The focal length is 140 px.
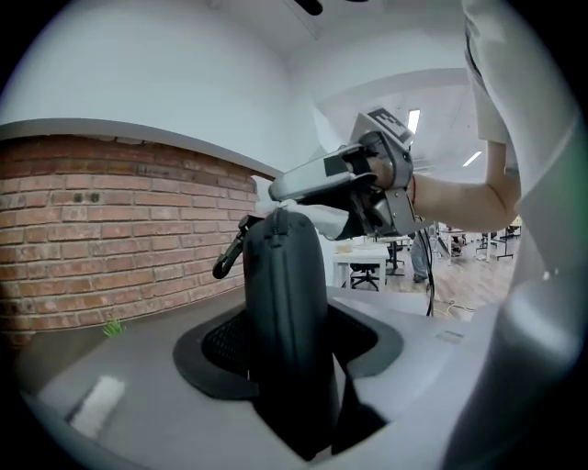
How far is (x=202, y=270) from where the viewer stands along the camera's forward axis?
544 millimetres

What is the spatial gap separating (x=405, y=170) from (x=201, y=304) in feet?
2.31

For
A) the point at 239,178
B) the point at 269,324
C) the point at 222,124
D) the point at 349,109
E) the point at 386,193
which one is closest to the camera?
the point at 269,324

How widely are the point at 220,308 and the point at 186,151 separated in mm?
697

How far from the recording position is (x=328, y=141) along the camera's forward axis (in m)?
1.02

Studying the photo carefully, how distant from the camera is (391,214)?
128 millimetres

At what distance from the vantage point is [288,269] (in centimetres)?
6.9

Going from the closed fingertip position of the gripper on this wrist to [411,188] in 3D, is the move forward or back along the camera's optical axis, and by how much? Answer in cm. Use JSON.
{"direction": "forward", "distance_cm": 3.1}

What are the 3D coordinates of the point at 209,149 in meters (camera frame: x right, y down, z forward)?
(-0.355, -0.368, 0.506)

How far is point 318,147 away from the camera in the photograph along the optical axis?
862mm

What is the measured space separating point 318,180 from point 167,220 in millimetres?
604

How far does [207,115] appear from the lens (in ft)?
1.45

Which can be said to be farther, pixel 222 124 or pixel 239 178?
pixel 239 178

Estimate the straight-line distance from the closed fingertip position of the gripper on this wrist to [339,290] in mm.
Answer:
542

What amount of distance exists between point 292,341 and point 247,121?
913mm

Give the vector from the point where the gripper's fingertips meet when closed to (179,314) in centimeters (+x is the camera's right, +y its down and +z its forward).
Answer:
(-41.4, 25.0, 27.2)

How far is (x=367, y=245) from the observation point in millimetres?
1728

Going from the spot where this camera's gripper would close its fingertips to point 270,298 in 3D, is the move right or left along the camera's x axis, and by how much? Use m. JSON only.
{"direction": "left", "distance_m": 0.018}

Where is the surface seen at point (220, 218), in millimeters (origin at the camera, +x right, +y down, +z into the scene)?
(-344, -70, 642)

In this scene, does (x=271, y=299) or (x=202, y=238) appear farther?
(x=202, y=238)

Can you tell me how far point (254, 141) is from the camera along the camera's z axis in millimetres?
665

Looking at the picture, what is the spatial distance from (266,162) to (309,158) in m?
0.33

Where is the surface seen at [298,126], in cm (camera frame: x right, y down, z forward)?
(6.0, -82.8, 92.3)

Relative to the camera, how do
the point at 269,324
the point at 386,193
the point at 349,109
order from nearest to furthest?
the point at 269,324, the point at 386,193, the point at 349,109

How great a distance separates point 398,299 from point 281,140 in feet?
3.64

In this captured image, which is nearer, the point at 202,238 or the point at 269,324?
the point at 269,324

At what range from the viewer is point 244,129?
614 millimetres
